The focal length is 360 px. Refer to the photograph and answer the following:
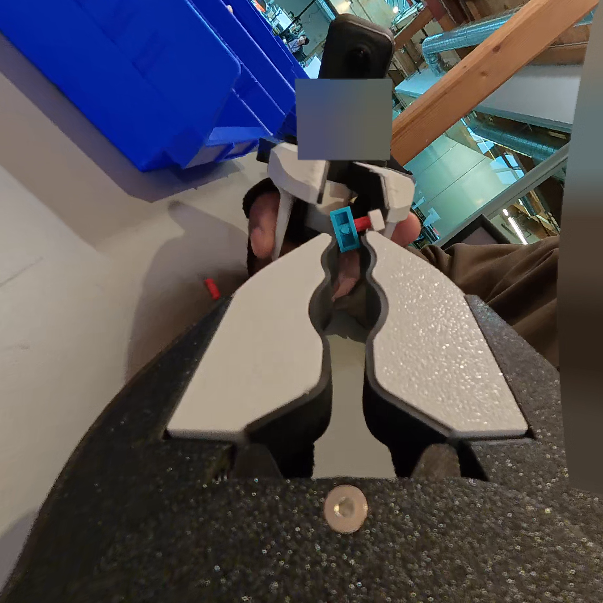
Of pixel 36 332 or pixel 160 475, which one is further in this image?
pixel 36 332

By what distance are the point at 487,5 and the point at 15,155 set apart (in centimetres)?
586.5

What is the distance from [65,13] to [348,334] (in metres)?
0.320

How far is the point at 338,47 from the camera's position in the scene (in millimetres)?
213

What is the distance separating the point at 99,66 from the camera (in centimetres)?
22.8

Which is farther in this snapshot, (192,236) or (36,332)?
(192,236)

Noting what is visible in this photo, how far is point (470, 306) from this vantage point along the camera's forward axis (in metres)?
0.088

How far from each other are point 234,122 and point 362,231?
341mm

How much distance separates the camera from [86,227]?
19.6cm

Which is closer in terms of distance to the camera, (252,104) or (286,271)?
(286,271)

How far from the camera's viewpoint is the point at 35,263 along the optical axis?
165 mm

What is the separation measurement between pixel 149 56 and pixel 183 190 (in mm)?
95

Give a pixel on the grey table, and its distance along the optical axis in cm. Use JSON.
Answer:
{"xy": [12, 275], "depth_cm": 15.5}

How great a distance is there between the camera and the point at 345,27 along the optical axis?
0.673ft

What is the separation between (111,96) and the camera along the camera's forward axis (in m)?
0.236

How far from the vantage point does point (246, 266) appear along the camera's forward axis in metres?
0.295

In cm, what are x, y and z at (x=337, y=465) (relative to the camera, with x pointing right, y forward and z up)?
(2.5, 23.5, -10.0)

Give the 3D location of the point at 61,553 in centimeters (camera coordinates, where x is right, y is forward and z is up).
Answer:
(-3.1, 5.8, -3.3)

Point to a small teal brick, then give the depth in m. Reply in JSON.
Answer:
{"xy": [344, 229], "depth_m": 0.132}
